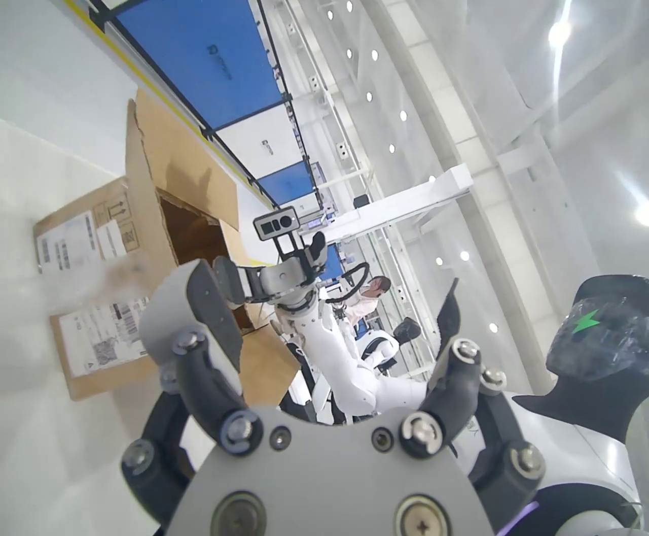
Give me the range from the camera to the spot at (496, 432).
0.066 metres
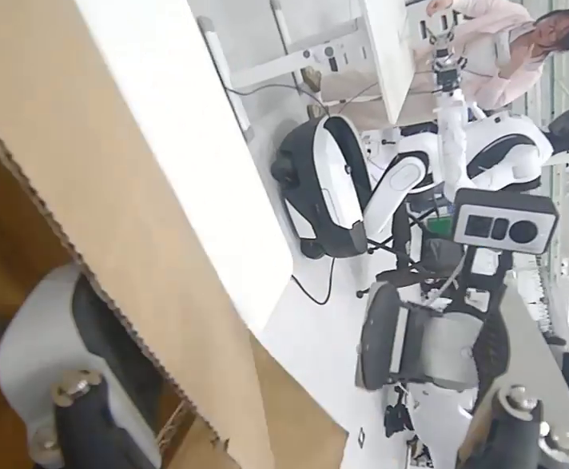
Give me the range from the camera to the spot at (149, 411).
0.093 metres
